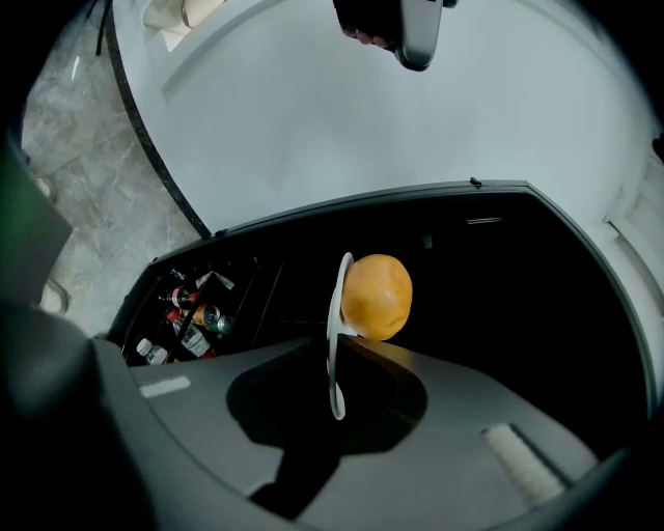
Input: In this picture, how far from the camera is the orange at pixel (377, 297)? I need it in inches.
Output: 4.6
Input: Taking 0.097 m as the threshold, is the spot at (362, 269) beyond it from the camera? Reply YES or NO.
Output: YES
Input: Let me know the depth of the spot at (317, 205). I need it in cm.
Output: 20.1
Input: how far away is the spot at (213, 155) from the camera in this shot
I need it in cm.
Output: 36.8
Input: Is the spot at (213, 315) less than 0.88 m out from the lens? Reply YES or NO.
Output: YES
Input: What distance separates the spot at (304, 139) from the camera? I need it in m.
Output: 0.335
